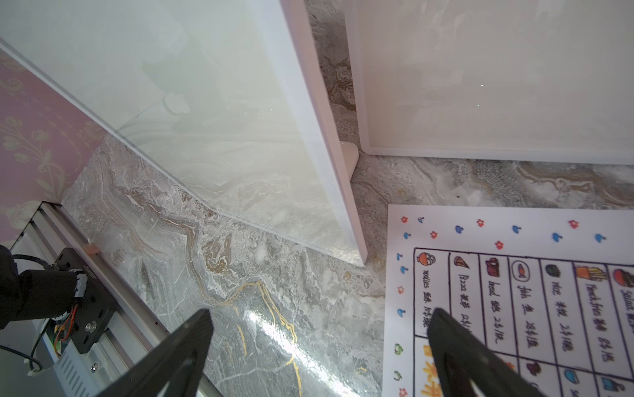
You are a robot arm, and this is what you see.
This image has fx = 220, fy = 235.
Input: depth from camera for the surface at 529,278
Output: 18.2 centimetres
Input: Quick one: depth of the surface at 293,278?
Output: 25.1 centimetres
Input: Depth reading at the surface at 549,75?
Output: 15.5 centimetres
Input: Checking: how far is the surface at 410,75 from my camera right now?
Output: 18.6 centimetres
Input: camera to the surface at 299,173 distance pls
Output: 11.8 centimetres
